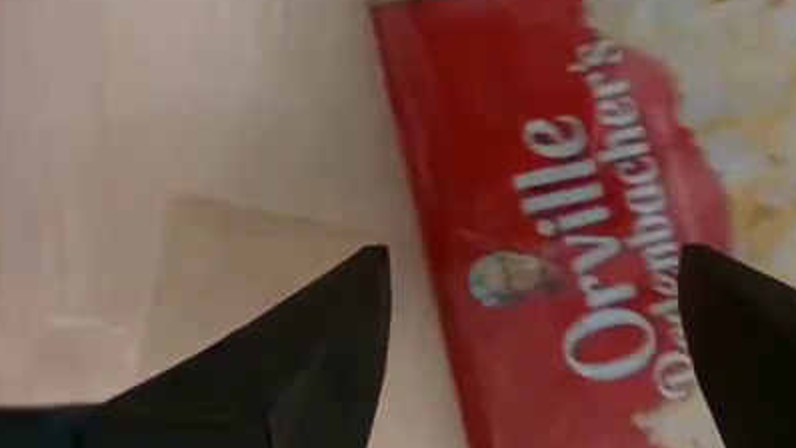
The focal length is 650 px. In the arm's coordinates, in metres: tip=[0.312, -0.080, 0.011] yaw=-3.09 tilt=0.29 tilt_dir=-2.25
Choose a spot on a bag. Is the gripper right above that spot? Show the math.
Bag: at (687, 95)
Going straight down, the gripper lands at: (518, 240)
Error right in the image ≈ 0.033 m
Error up in the image ≈ 0.027 m
Image right, in the arm's axes = (cos(yaw), sin(yaw)) = (cos(-3.09), sin(-3.09)) = (-0.999, -0.052)
Image up, in the arm's axes = (-sin(yaw), cos(yaw)) = (0.052, -0.999)
Move = error right · image right + error up · image up = 0.033 · (-0.999, -0.052) + 0.027 · (0.052, -0.999) = (-0.032, -0.029) m
Target = tip + move = (0.312, -0.080) + (-0.032, -0.029) = (0.280, -0.109) m
Length of the move = √((-0.032)² + (-0.029)²) = 0.043 m
Lined up (within 0.02 m)? 0.043 ≥ 0.02, so no
